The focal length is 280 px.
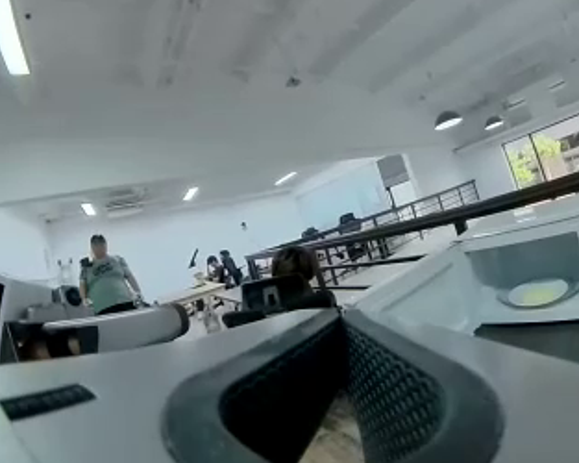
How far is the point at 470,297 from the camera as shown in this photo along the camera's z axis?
2.118 ft

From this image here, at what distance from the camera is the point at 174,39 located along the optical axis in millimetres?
2702

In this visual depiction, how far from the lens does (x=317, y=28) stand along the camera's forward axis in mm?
3156

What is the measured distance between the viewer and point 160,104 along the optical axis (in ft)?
12.01

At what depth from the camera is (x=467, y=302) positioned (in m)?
0.64

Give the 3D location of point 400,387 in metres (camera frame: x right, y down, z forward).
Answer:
(0.031, 0.048, 0.077)

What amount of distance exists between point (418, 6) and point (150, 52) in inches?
141.83

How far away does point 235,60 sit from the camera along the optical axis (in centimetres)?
348.9

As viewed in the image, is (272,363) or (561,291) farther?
(561,291)

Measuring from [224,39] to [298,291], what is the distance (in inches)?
129.17

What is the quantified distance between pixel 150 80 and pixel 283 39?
1.90 m

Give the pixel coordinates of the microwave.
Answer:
[565, 258]

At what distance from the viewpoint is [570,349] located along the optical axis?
39.0 centimetres

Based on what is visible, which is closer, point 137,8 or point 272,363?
point 272,363

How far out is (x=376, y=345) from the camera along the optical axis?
0.288 feet

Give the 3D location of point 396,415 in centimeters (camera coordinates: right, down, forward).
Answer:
(3.1, 5.9, 7.8)
